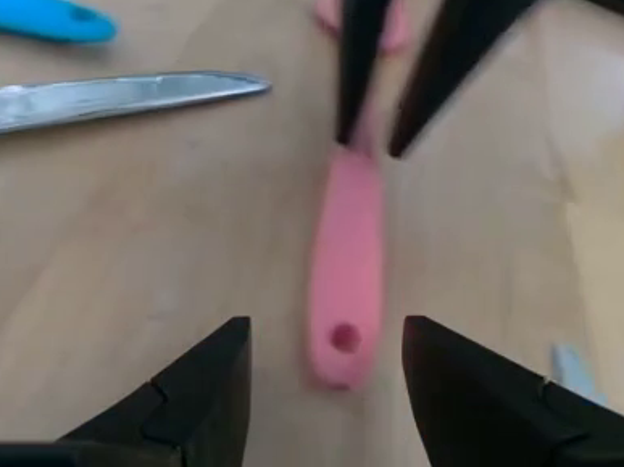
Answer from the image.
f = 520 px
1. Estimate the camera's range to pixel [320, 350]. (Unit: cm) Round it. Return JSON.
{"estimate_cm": 11}
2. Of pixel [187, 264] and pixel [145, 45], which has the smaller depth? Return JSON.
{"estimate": "pixel [187, 264]"}
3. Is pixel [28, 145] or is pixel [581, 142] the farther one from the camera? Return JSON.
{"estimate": "pixel [581, 142]"}
